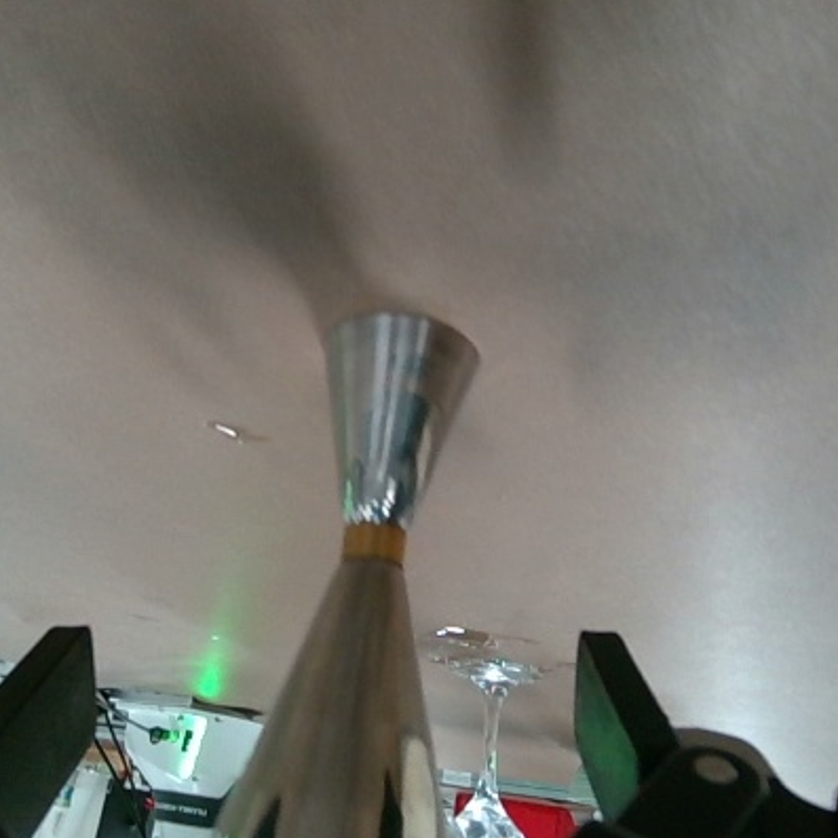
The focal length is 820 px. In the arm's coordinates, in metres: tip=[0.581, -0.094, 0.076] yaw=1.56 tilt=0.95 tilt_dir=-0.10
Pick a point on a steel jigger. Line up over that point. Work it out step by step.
Steel jigger: at (387, 486)
Going straight down, the gripper lands at: (346, 593)
Offset right in the picture ≈ 0.006 m
Offset up in the picture ≈ -0.003 m
Picture right, in the arm's axes = (cos(yaw), sin(yaw)) = (cos(1.56), sin(1.56)) = (0.011, 1.000)
Picture up, in the arm's axes = (-sin(yaw), cos(yaw)) = (-1.000, 0.011)
Move = offset right × picture right + offset up × picture up = 0.006 × (0.011, 1.000) + (-0.003) × (-1.000, 0.011) = (0.003, 0.006) m
New position = tip + move = (0.581, -0.094) + (0.003, 0.006) = (0.584, -0.088) m
Distance to move = √(0.003² + 0.006²) = 0.007 m
Lined up to begin with (within 0.02 m)? 0.007 < 0.02, so yes
